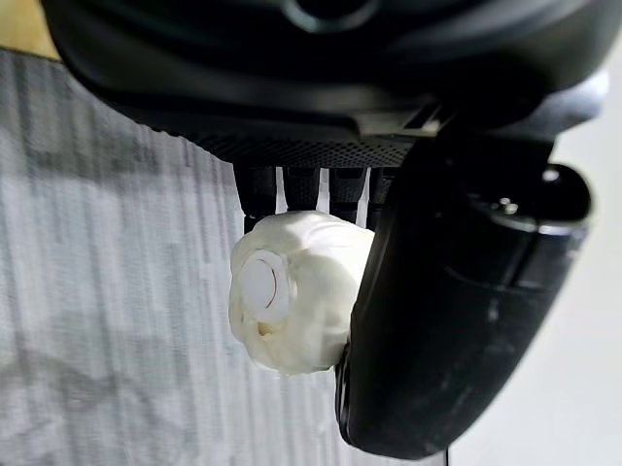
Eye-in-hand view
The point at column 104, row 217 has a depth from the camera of 59 cm.
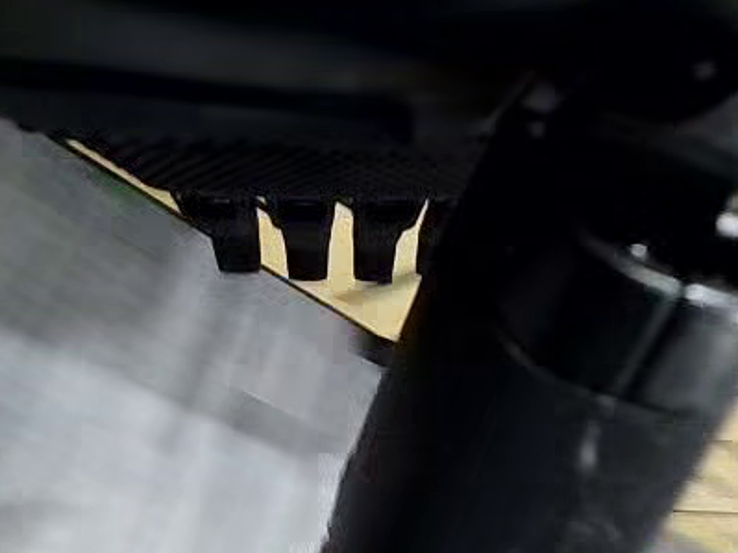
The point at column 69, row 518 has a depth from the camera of 58 cm.
